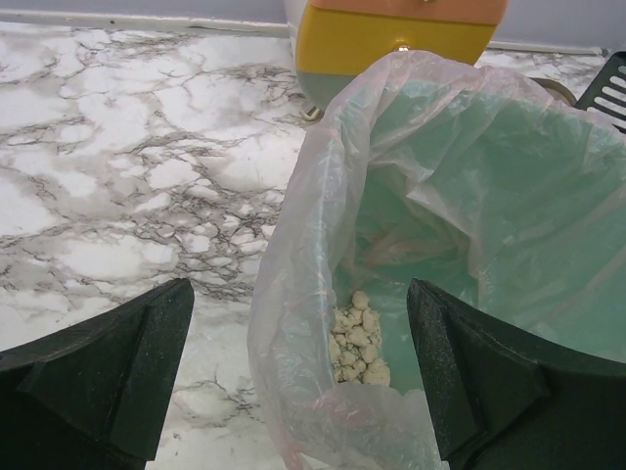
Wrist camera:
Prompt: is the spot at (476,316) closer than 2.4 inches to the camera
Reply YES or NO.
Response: NO

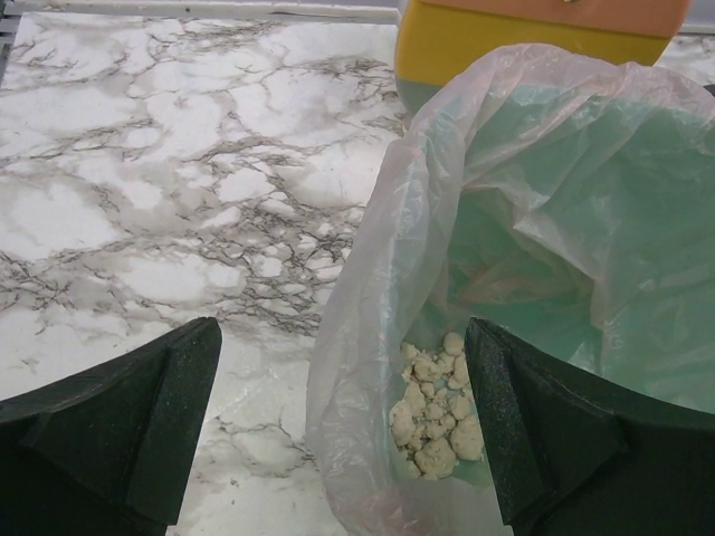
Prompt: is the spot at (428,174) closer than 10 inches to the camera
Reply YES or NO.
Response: YES

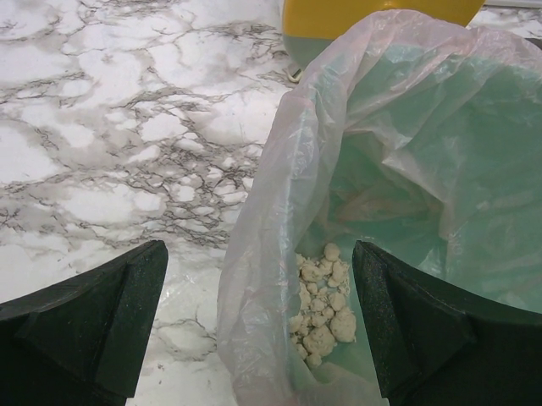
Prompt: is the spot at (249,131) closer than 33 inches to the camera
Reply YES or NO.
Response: YES

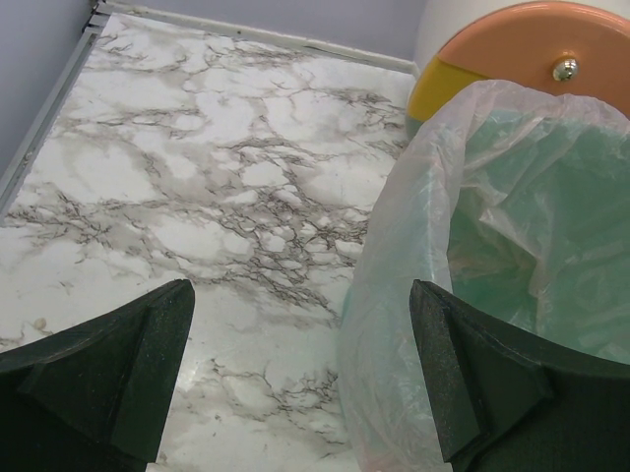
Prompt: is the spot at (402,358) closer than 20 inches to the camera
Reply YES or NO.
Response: YES

